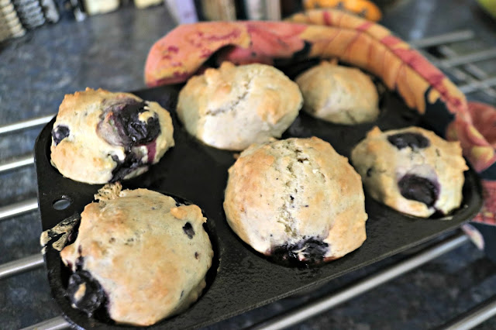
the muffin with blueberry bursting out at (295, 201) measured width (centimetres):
7
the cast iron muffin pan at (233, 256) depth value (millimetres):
259
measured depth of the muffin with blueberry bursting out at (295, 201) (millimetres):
260
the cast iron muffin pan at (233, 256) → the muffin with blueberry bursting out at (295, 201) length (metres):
0.04
